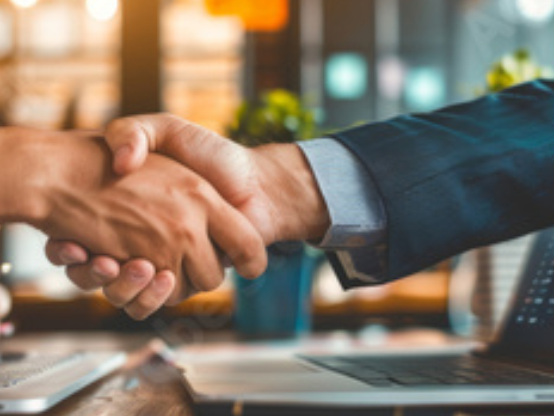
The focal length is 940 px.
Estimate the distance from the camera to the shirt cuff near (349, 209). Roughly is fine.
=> About 63 cm.
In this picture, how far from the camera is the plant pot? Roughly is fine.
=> About 103 cm.
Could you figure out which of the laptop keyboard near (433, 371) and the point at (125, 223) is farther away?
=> The point at (125, 223).
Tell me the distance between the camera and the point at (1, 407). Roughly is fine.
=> About 47 cm.
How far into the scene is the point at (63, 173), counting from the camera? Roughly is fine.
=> About 63 cm.
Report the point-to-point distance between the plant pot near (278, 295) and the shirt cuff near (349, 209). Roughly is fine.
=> About 42 cm.
